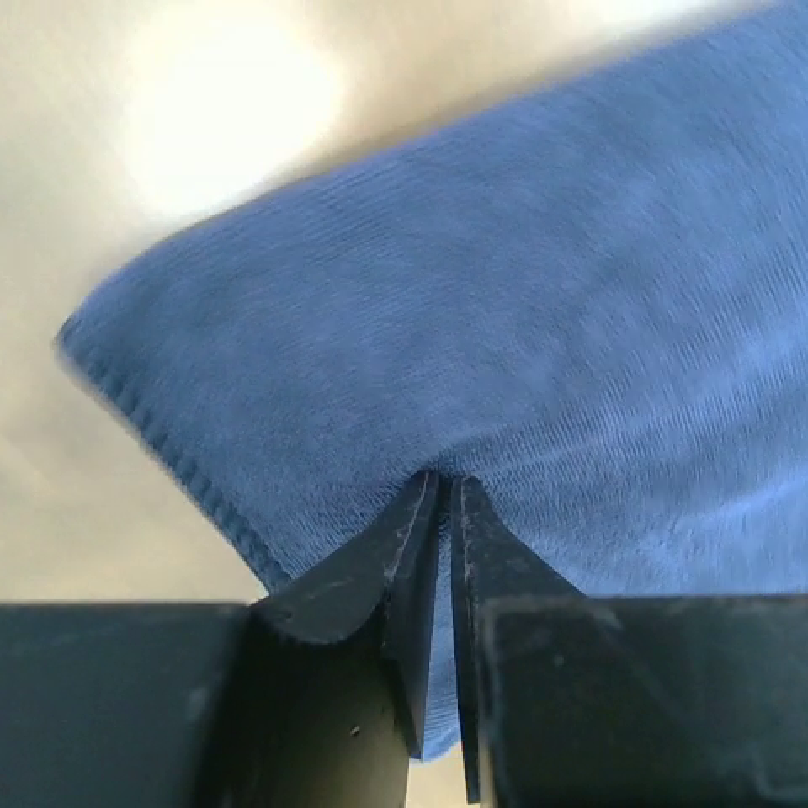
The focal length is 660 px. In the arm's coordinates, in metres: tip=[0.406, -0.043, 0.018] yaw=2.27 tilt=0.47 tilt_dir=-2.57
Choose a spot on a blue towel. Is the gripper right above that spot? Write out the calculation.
Blue towel: pixel (679, 295)
Going straight down, the gripper lands at: (443, 478)
Gap right in the image: about 0.050 m
Gap up in the image: about 0.041 m
Image right, in the arm's axes = (cos(yaw), sin(yaw)) = (cos(2.27), sin(2.27)) = (-0.644, 0.765)
Image up, in the arm's axes = (-sin(yaw), cos(yaw)) = (-0.765, -0.644)
Move = gap right * image right + gap up * image up = 0.050 * (-0.644, 0.765) + 0.041 * (-0.765, -0.644) = (-0.064, 0.012) m
Goal = tip + move = (0.406, -0.043) + (-0.064, 0.012) = (0.342, -0.031) m
Distance to move = sqrt((-0.064)^2 + 0.012^2) = 0.065 m
Lined up (within 0.02 m)? 0.065 >= 0.02, so no
